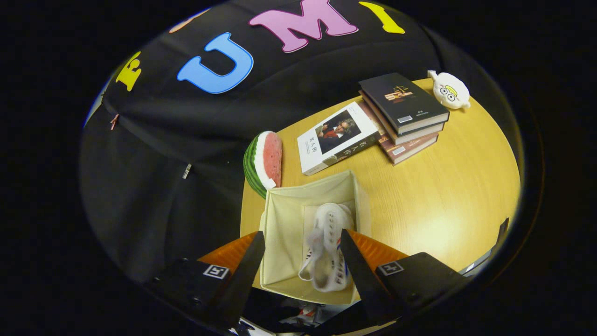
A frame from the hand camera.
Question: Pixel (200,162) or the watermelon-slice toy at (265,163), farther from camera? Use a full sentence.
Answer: Comparing pixel (200,162) with the watermelon-slice toy at (265,163), the object at greater depth is pixel (200,162).

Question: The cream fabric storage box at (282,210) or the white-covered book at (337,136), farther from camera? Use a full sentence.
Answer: Comparing the cream fabric storage box at (282,210) with the white-covered book at (337,136), the object at greater depth is the white-covered book.

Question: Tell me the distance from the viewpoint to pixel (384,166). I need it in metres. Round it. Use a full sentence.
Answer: Pixel (384,166) sits 0.39 metres from the camera.

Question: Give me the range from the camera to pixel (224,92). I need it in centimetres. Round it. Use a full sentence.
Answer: The distance from the camera to pixel (224,92) is 56 centimetres.

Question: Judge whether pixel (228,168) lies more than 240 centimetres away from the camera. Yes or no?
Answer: No.

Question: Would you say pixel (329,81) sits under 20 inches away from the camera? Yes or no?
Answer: No.

